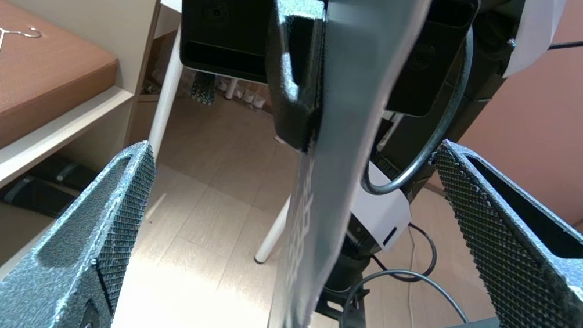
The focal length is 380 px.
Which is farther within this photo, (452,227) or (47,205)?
(452,227)

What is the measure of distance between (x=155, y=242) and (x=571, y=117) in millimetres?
2013

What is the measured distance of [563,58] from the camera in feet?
5.995

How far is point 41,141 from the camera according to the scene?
734mm

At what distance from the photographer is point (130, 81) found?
100.4 cm

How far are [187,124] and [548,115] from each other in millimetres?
1769

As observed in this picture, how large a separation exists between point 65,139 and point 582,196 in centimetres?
246.5

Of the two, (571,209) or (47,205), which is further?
(571,209)

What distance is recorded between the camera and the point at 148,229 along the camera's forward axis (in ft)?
3.978

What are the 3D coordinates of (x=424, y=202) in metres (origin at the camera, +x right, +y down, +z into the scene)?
(0.725, 0.219, 2.139)

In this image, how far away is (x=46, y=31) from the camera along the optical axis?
898 millimetres

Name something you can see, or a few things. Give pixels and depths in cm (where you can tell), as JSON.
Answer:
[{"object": "sign", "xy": [362, 67]}, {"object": "brown cushion", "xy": [20, 79], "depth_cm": 71.1}]

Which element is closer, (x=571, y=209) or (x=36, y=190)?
(x=36, y=190)

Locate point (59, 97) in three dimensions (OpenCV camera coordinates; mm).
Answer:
(-502, -143, 783)

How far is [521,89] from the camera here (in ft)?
6.322

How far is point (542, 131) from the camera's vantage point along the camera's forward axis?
2005 millimetres

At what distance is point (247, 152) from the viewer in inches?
70.21

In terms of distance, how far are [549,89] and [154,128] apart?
184.4 centimetres
